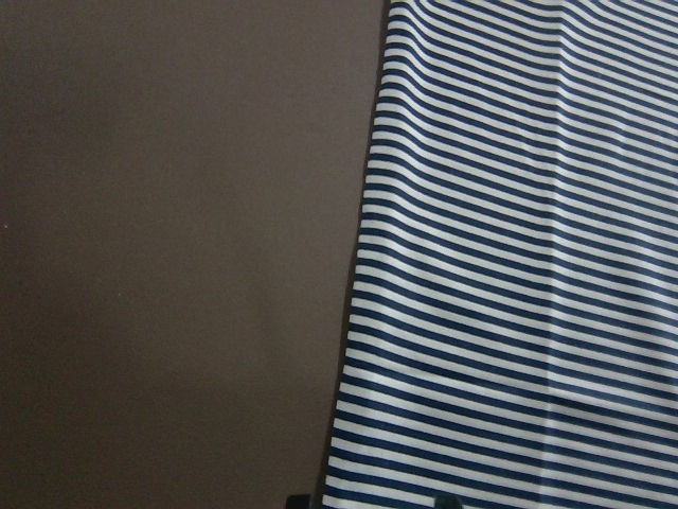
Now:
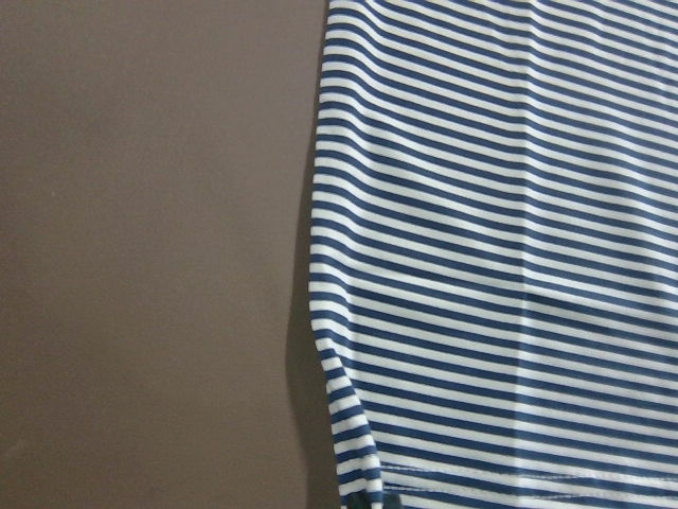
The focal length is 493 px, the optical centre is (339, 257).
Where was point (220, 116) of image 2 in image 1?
[273, 224]
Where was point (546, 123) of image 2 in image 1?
[570, 230]
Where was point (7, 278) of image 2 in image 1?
[75, 375]
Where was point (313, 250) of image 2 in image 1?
[353, 352]
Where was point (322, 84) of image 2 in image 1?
[366, 194]
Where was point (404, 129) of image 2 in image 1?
[440, 237]
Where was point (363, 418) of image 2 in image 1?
out of view
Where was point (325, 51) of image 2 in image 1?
[370, 164]
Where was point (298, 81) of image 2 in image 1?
[344, 191]
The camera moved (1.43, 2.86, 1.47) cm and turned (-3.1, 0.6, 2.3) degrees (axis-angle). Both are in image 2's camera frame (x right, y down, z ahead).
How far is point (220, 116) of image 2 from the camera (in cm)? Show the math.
Match in image 1: (273, 224)
Lens distortion: small
Without the rotation = (273, 224) rotated by (3.1, -0.6, -2.3) degrees = (266, 200)
Shift in y = 200 - 116 = 84 px
Pixels from centre = 200 - 257 = -57 px
Depth = (focal length * move down - pixels from centre * move ahead) / shift = (493 * 2.86 - (-57) * 1.47) / 84 = (1409.98 - (-83.79)) / 84 = 1493.77 / 84 = 17.8 cm
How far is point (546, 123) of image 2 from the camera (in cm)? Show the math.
Match in image 1: (570, 230)
Lens distortion: small
Without the rotation = (570, 230) rotated by (3.1, -0.6, -2.3) degrees = (563, 194)
Shift in y = 194 - 123 = 71 px
Pixels from centre = 194 - 257 = -63 px
Depth = (focal length * move down - pixels from centre * move ahead) / shift = (493 * 2.86 - (-63) * 1.47) / 71 = (1409.98 - (-92.61)) / 71 = 1502.59 / 71 = 21.2 cm
